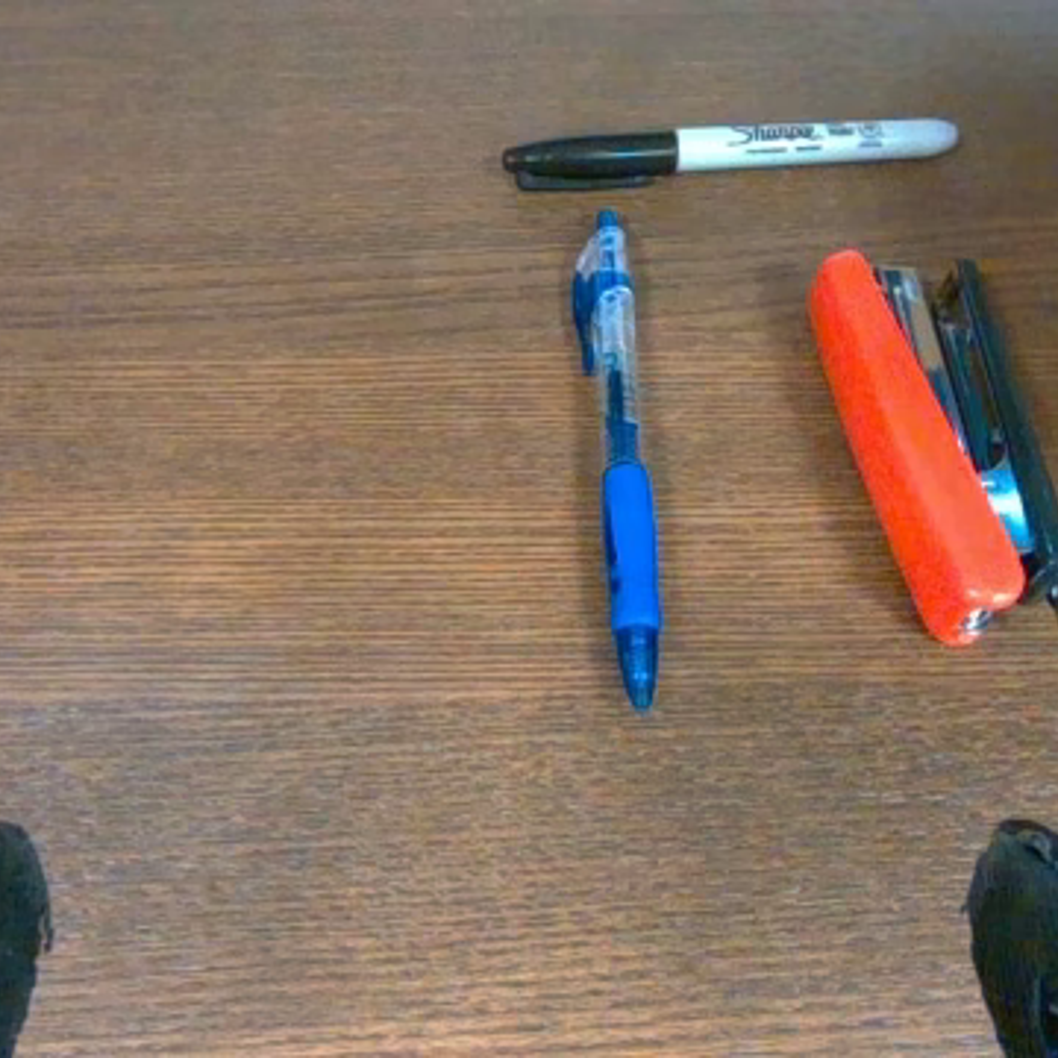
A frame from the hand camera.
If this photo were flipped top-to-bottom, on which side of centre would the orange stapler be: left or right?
right
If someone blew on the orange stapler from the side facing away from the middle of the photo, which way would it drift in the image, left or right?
left
